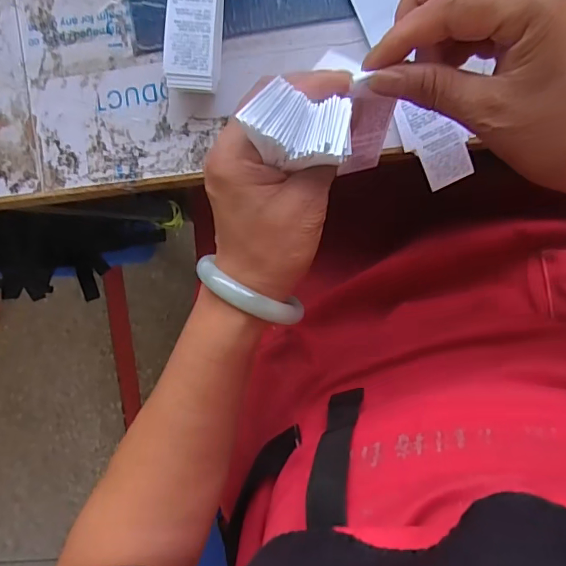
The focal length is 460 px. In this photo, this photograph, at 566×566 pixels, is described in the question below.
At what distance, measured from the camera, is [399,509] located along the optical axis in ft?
0.738

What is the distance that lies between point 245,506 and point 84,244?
1.949 ft

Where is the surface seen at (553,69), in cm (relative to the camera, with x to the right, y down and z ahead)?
(11.3, -8.9, 18.9)

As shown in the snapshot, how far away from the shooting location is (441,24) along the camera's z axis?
20.3 centimetres

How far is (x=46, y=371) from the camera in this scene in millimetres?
1171

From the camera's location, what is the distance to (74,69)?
32.8cm

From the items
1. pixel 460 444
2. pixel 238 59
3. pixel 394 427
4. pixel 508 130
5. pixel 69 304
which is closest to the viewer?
pixel 508 130

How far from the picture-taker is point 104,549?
10.81 inches

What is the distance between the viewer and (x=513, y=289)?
353 mm

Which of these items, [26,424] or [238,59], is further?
[26,424]

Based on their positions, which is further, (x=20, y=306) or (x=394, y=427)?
(x=20, y=306)

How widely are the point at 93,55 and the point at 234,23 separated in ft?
0.343

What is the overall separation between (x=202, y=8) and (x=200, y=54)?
27mm

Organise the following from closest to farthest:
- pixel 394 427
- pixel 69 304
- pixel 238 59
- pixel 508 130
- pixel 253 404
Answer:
pixel 508 130 → pixel 394 427 → pixel 238 59 → pixel 253 404 → pixel 69 304

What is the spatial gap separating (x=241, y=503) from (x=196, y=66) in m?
0.316

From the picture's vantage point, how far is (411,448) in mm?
252

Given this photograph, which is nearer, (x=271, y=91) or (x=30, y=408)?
(x=271, y=91)

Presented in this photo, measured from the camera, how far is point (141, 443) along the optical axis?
0.283 metres

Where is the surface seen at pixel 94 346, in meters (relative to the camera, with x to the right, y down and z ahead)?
(-0.472, 0.160, 1.139)

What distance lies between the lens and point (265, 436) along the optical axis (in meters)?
0.359

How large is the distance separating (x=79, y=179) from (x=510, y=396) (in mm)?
323

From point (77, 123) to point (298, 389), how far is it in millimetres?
257

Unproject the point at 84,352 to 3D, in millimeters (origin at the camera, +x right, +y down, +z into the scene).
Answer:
(-495, 172, 1135)
